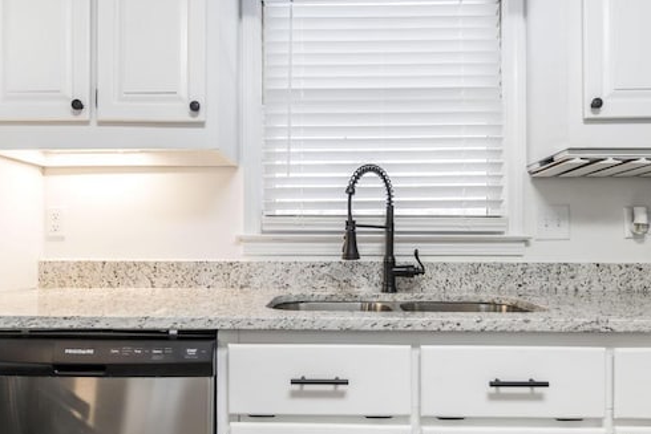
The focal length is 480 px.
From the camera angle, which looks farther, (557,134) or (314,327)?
(557,134)

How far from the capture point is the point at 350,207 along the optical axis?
1689mm

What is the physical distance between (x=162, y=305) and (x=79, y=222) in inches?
29.4

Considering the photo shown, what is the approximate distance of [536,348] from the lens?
115 cm

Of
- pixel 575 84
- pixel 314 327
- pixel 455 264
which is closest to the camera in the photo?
pixel 314 327

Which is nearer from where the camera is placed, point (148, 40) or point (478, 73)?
point (148, 40)

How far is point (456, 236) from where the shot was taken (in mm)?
1801

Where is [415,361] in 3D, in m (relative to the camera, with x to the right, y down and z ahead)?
(0.22, 0.36, 1.17)

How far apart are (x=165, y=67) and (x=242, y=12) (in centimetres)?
51

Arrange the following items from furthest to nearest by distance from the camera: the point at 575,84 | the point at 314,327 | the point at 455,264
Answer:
1. the point at 455,264
2. the point at 575,84
3. the point at 314,327

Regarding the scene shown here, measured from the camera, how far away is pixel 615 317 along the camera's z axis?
1142mm

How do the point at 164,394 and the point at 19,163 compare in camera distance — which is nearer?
the point at 164,394

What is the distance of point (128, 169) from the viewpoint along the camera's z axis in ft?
6.20

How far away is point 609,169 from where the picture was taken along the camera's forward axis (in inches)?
64.3

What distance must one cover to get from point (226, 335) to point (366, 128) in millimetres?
1007

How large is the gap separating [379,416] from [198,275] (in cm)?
96

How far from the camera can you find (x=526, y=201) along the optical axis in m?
1.81

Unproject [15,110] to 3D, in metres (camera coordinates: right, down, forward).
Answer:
(-0.98, -0.33, 1.55)

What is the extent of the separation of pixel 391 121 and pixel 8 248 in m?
1.47

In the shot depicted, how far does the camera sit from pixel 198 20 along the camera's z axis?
1532 mm

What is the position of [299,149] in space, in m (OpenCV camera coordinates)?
(-0.10, -0.26, 1.88)

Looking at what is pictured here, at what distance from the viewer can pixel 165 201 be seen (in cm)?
188

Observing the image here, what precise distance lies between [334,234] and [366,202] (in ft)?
0.57
